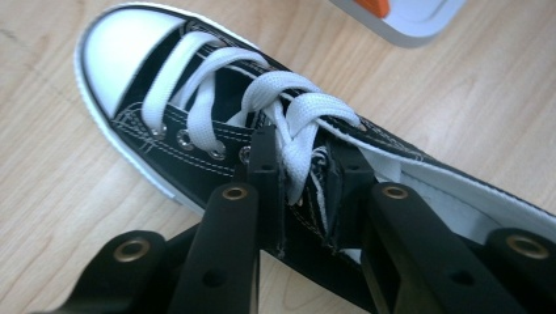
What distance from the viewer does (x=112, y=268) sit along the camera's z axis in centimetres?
5.5

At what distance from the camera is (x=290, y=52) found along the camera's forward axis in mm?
179

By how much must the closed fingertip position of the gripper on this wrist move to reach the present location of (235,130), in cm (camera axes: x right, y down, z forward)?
(-2.4, -0.8, 2.0)

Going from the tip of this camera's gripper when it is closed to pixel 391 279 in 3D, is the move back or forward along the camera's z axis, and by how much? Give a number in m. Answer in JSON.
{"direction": "back", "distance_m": 0.040}

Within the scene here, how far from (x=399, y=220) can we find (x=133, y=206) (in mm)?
154

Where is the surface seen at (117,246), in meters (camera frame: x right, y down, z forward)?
(-0.035, 0.019, 0.061)

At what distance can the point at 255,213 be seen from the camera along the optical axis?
0.229 feet

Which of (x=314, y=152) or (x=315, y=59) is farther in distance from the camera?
(x=315, y=59)

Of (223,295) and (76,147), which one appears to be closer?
(223,295)

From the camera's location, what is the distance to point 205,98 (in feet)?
0.43

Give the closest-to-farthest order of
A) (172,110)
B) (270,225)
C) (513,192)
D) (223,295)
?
1. (223,295)
2. (270,225)
3. (172,110)
4. (513,192)

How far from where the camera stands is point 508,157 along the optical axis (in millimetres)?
165

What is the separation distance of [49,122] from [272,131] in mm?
157

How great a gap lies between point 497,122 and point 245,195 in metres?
0.17

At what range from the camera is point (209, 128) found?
5.02 inches

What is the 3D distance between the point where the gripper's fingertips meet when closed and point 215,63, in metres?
0.05

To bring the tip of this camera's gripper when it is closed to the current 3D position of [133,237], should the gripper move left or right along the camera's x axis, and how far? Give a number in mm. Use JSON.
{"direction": "left", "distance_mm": 37}

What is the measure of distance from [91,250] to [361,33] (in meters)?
0.21

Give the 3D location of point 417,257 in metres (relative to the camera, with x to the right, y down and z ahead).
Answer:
(0.027, 0.019, 0.054)

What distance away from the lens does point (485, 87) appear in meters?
0.17

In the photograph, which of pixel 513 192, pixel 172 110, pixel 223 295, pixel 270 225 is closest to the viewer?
pixel 223 295

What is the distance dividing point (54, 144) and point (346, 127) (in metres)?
0.18

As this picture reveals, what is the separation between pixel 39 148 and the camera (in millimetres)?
175

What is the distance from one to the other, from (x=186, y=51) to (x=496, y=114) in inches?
7.02

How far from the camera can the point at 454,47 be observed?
0.18 metres

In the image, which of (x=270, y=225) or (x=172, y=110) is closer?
(x=270, y=225)

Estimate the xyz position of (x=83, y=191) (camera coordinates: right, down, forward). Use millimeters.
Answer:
(-117, 21, 170)
